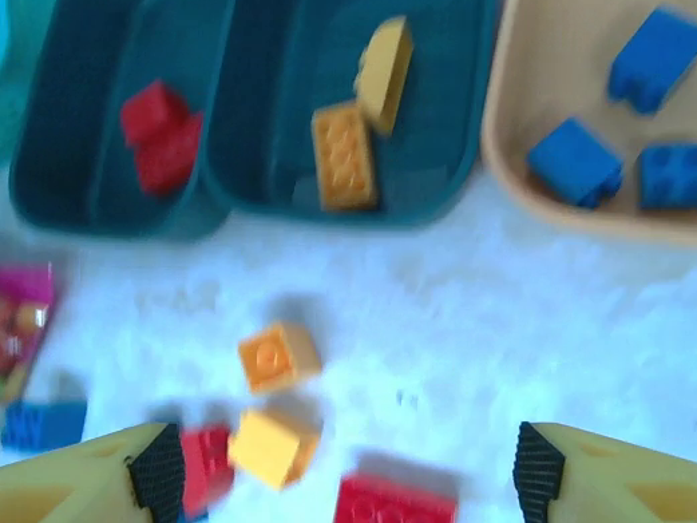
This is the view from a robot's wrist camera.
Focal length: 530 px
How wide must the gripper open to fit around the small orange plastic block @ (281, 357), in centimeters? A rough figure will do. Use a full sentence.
Measured across, the small orange plastic block @ (281, 357) comes to 5cm.

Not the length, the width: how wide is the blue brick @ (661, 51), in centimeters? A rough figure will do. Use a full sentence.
The width of the blue brick @ (661, 51) is 3cm.

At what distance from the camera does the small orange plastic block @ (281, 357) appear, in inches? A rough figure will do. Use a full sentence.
The estimated depth of the small orange plastic block @ (281, 357) from the camera is 12in.

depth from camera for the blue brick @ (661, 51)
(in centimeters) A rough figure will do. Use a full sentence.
The camera is separated from the blue brick @ (661, 51) by 27cm.

